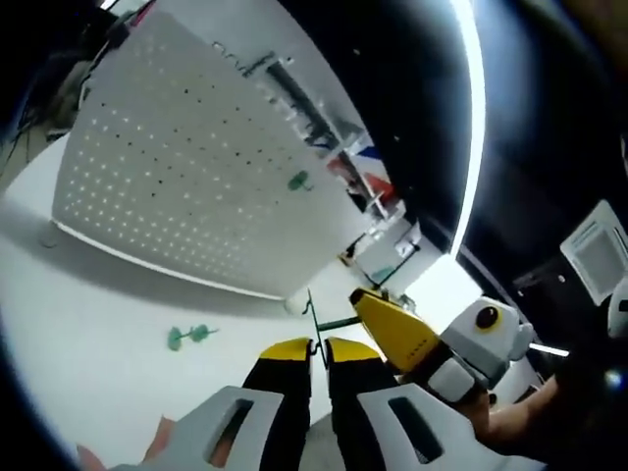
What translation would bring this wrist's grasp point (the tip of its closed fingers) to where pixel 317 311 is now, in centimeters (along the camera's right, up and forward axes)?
(0.4, -23.6, 67.9)

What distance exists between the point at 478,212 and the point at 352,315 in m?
3.23

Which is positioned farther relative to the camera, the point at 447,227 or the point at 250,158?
the point at 447,227

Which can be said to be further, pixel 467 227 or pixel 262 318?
pixel 467 227

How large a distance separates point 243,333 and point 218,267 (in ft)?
0.52

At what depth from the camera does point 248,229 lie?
399mm

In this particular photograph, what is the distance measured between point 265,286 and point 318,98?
115.37 inches

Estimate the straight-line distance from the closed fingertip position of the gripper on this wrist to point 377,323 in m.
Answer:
0.05

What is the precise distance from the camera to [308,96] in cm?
194.5

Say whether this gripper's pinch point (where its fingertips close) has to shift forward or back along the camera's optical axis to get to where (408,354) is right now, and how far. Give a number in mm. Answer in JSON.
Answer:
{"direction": "back", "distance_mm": 43}

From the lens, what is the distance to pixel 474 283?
4.09 meters

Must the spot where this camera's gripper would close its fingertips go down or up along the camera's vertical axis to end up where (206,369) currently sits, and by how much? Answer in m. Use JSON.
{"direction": "down", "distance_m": 0.170}

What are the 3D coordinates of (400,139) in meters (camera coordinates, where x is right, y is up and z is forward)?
(1.441, 1.720, 3.087)

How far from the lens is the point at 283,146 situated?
1.040 ft

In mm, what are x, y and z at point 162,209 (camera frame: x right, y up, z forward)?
(-251, 50, 269)

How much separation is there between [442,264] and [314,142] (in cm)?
432.8

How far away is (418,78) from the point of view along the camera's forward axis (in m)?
1.68

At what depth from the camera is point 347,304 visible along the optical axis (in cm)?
118.6

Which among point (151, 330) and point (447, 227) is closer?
point (151, 330)

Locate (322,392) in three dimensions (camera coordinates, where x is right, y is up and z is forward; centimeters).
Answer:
(1.4, -38.9, 43.1)

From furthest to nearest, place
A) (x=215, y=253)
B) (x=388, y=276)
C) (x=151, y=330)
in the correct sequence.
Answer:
1. (x=388, y=276)
2. (x=215, y=253)
3. (x=151, y=330)

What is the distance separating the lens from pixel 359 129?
2749 millimetres

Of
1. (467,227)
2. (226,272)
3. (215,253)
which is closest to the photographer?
(215,253)

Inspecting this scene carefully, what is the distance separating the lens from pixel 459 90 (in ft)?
4.59

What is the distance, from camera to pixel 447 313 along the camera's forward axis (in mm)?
4121

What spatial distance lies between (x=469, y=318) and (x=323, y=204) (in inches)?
14.69

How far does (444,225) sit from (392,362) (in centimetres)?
519.7
